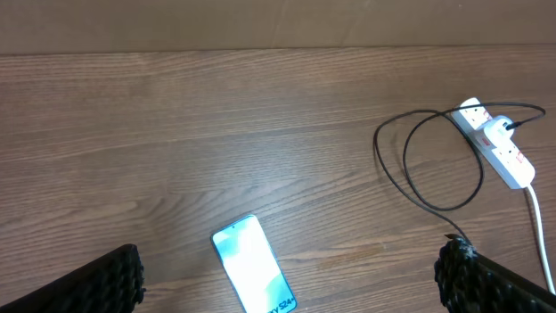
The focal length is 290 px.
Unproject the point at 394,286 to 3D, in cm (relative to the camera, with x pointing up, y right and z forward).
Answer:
(-22.3, 19.9, 49.0)

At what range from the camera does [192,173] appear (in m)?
0.467

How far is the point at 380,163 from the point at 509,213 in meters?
0.299

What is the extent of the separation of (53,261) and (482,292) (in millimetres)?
501

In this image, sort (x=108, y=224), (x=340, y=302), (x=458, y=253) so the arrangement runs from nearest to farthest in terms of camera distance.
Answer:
(x=458, y=253) → (x=108, y=224) → (x=340, y=302)

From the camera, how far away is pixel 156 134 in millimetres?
471

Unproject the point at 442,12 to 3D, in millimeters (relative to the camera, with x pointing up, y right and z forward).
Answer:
(273, 312, 542)

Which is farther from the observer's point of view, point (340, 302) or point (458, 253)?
point (340, 302)

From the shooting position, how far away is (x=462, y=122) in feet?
1.931

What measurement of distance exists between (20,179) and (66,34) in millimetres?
225

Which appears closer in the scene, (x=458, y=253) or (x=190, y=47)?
(x=458, y=253)

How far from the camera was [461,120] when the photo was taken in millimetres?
589

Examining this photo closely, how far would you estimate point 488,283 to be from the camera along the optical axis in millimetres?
72

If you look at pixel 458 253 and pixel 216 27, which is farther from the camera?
pixel 216 27

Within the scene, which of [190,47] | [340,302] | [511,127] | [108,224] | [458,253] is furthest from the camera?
[511,127]

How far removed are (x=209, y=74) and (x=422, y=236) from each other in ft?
1.590

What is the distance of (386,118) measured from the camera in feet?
1.872

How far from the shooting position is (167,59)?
0.507 meters

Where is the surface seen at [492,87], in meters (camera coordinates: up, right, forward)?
(0.158, 0.492, 0.652)

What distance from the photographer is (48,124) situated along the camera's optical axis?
0.441 meters

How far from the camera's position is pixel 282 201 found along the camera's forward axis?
0.485 m

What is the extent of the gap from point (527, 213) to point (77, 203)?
0.830m
